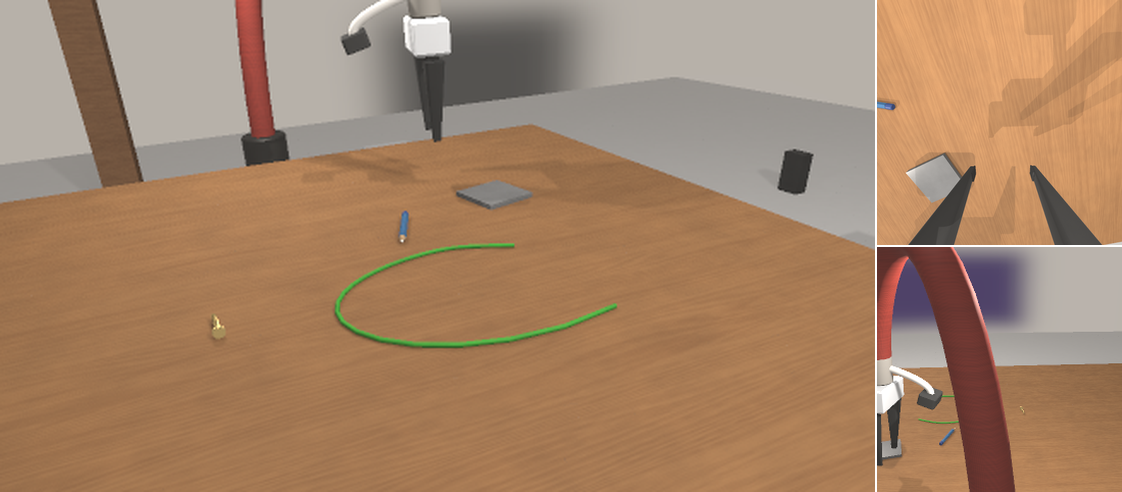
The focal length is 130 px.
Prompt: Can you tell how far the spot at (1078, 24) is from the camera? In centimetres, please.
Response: 17.5 centimeters.

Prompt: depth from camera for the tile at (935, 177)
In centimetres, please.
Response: 23.5 centimeters.

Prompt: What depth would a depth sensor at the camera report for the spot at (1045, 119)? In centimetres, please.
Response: 21.4 centimeters.

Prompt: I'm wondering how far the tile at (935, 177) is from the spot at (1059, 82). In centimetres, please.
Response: 26.6 centimeters.

